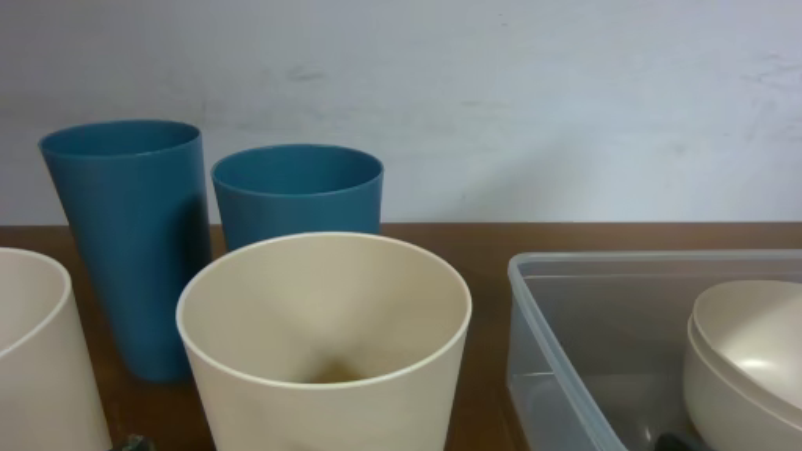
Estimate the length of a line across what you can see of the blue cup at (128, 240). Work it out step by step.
Physical size: about 17.9 cm
Edges: (118, 121), (140, 377)
Apparent size = sqrt((140 - 118)^2 + (377 - 121)^2) = 257 px
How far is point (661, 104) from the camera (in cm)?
61.7
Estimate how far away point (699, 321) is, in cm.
31.7
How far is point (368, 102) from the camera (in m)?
0.578
